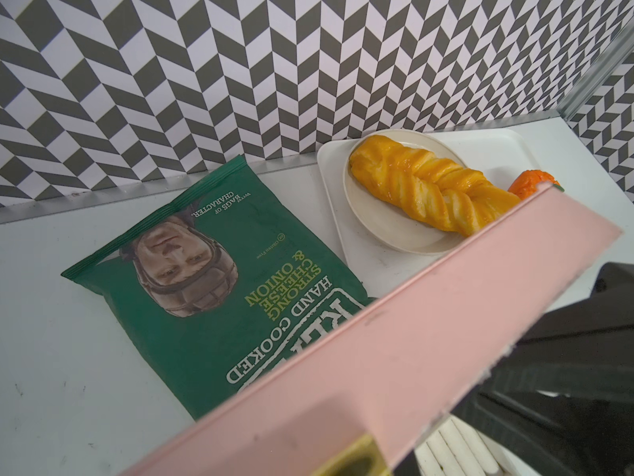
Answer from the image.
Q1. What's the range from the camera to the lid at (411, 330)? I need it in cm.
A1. 6.6 cm.

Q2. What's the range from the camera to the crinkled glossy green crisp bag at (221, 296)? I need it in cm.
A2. 29.0 cm.

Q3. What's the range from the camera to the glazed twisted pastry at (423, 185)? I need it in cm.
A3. 33.4 cm.

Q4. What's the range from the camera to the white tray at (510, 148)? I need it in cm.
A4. 45.6 cm.

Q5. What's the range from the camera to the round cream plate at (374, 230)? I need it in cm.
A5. 34.8 cm.

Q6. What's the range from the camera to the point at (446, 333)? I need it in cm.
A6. 6.4 cm.

